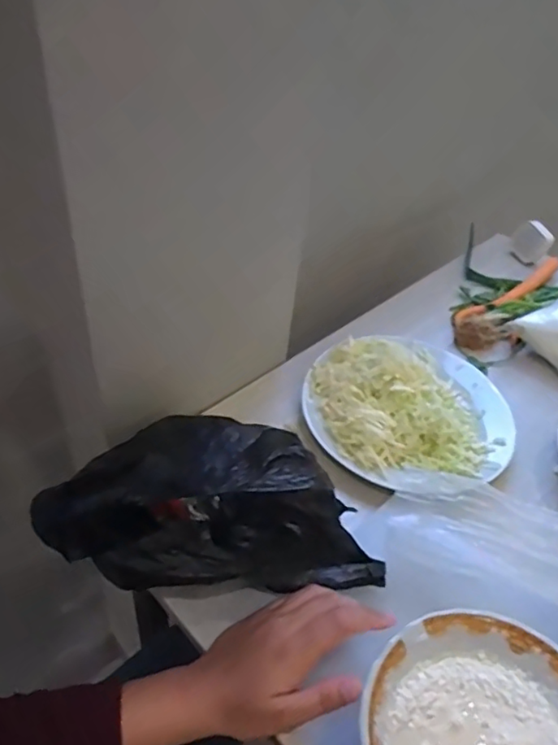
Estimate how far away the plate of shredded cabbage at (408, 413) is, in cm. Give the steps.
Edge pixels: (303, 411), (511, 413)
True span: about 22.2 cm
Span in pixels = sqrt((511 - 303)^2 + (413 - 411)^2) = 208 px
Focal length: about 570 px
Distance from the camera = focal length * true span / span in pixels = 570 * 22.2 / 208 = 60.8 cm
